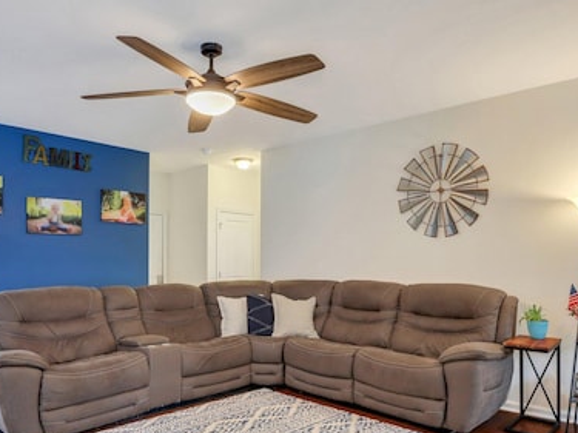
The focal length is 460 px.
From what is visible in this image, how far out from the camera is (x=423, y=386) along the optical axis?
3219mm

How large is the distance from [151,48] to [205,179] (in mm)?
4516

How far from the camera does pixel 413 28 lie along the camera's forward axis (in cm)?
284

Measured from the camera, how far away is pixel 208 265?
662cm

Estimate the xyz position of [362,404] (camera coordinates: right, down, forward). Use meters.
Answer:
(0.59, 1.50, 3.56)

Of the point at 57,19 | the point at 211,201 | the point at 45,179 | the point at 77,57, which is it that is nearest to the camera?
the point at 57,19

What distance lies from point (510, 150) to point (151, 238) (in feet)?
17.4

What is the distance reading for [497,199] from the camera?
4.04 metres

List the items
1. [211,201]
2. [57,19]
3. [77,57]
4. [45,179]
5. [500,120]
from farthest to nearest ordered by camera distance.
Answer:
[211,201], [45,179], [500,120], [77,57], [57,19]

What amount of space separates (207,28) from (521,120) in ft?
8.87

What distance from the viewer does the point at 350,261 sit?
16.4 feet

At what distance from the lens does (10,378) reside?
2.80 metres

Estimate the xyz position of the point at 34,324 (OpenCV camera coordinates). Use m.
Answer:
(-2.05, 0.87, 3.56)

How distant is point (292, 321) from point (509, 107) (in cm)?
270

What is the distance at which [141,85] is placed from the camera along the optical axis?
3663mm

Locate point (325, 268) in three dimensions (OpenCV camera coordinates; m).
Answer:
(0.42, 0.61, 5.22)

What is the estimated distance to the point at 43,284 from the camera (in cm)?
485

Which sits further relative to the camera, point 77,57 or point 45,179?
point 45,179

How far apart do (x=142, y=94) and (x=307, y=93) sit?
1.55m

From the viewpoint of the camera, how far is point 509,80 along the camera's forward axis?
3.72m

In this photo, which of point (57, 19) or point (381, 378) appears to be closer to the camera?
point (57, 19)

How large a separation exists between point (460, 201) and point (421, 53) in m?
1.58

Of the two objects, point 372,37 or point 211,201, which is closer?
point 372,37
